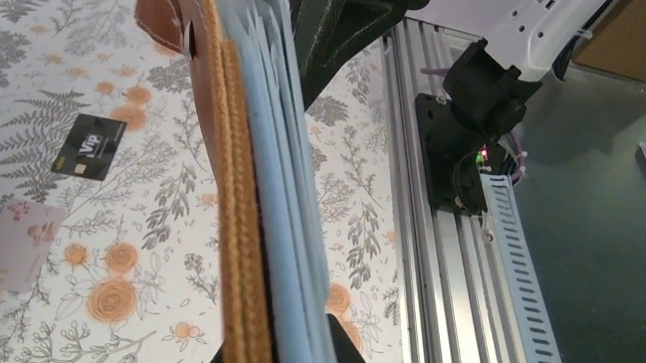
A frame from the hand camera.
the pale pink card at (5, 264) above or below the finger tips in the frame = above
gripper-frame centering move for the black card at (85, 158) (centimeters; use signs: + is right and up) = [-21.0, -9.4]
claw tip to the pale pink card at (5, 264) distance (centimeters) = 36.1
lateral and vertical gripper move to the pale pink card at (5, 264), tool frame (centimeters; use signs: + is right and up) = [-24.1, -14.5]
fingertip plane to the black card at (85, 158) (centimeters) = 33.9
